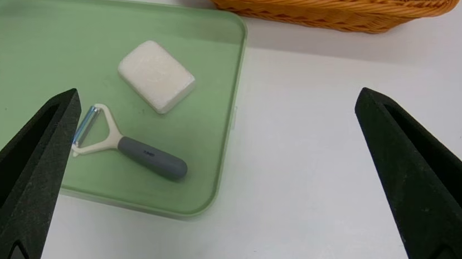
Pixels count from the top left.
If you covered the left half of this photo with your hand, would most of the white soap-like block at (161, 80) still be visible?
No

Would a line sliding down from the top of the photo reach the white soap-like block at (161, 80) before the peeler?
Yes

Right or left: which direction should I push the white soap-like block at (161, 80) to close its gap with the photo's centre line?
Right

